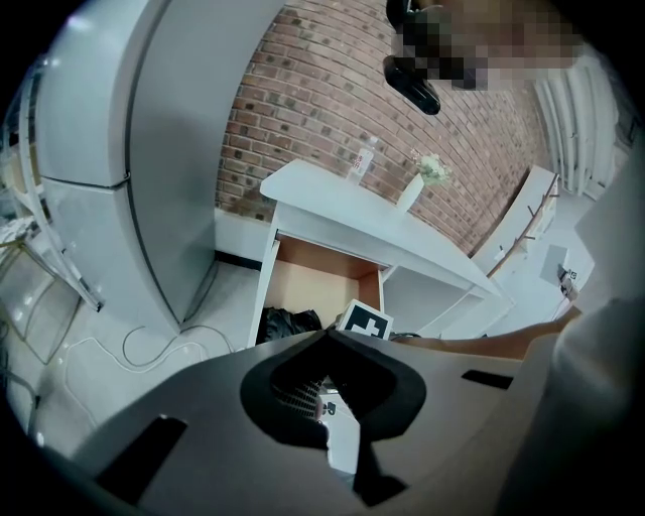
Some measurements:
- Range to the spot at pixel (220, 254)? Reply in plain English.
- It's 87.9 cm away.
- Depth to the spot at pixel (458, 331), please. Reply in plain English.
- 96.6 cm from the camera.
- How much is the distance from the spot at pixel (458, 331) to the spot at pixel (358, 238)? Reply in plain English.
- I'd say 144.0 cm.
